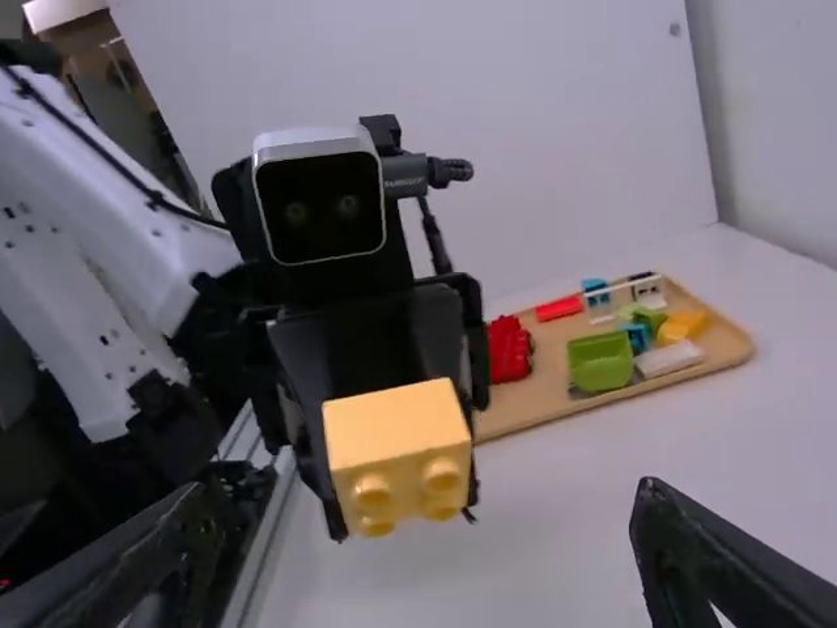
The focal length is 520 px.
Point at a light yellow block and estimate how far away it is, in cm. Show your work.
Location: (396, 441)
Edges: (332, 472), (471, 445)
Span in pixels = √((471 − 332)² + (472 − 445)²) = 142 px
Physical span ≈ 3.2 cm
Depth = focal length × physical span / span in pixels = 520 × 3.2 / 142 = 11.7 cm
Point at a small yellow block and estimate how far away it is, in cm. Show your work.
Location: (687, 323)
Edges: (658, 332), (707, 318)
Span in pixels = √((707 − 658)² + (332 − 318)²) = 51 px
Physical span ≈ 5.8 cm
Depth = focal length × physical span / span in pixels = 520 × 5.8 / 51 = 59.1 cm
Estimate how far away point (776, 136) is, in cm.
65.7
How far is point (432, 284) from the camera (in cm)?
22.1
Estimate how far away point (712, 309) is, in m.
0.597
